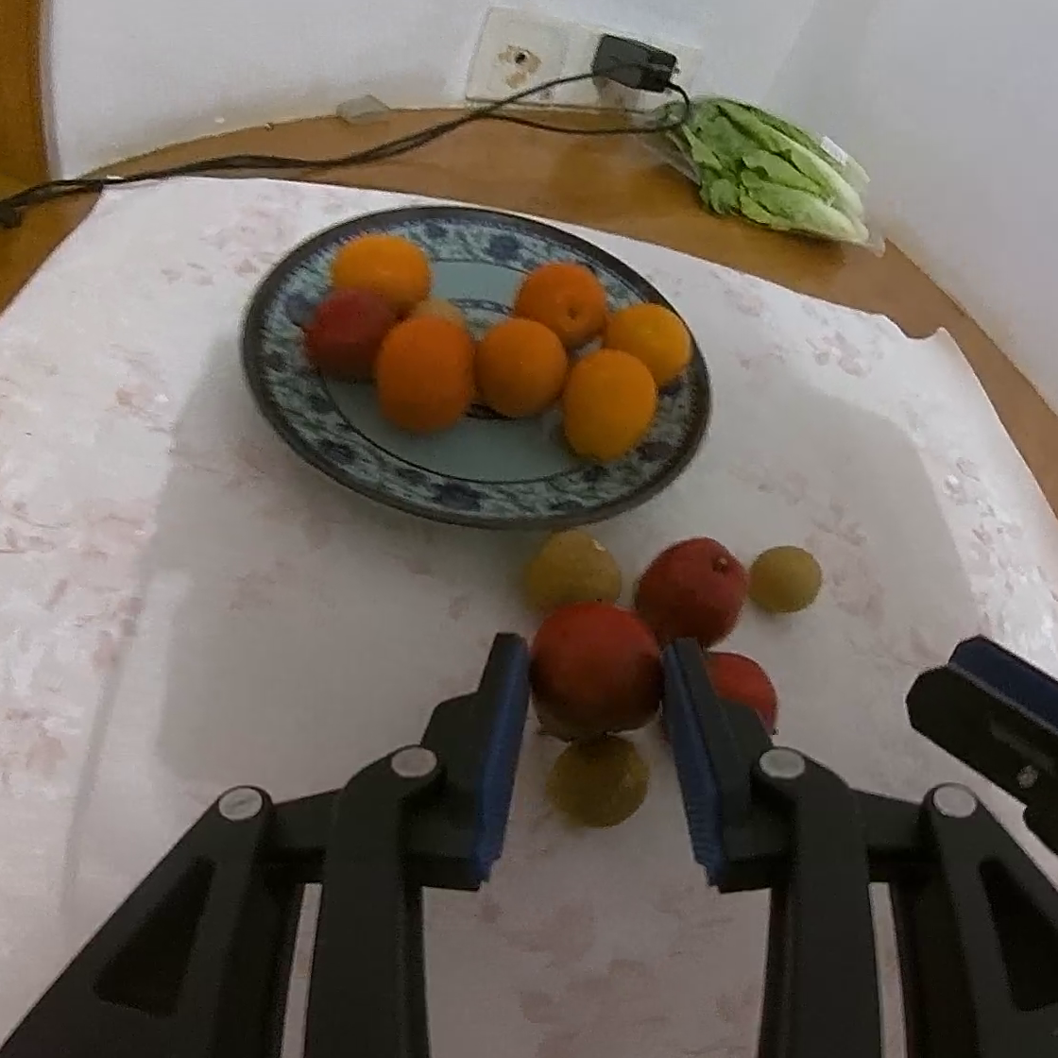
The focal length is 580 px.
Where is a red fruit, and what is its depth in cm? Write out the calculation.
Pixel: (690, 593)
Opposite edges: (656, 558), (730, 631)
Size in the image = √((730 - 656)² + (631 - 558)²) = 104 px
Physical size ≈ 2.9 cm
Depth = focal length · physical size / size in the image = 580 · 2.9 / 104 = 16.2 cm
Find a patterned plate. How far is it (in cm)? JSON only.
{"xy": [480, 474], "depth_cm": 17.9}
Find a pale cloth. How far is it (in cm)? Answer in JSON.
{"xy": [118, 610], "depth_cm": 11.8}
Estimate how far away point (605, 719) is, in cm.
11.9
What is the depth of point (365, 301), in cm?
16.9
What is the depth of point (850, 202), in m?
0.415
